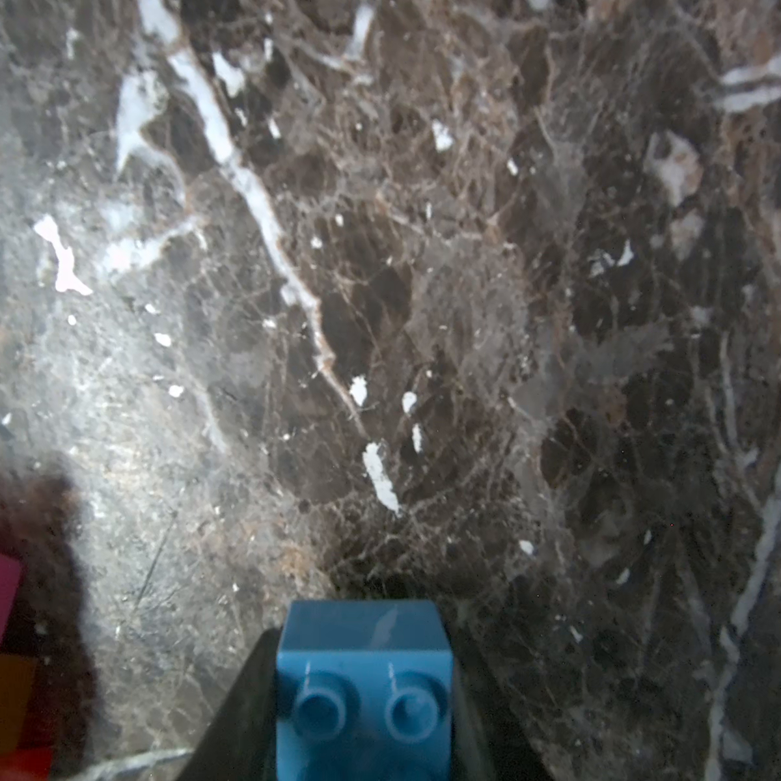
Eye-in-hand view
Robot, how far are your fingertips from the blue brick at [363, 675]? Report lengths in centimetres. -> 1.8
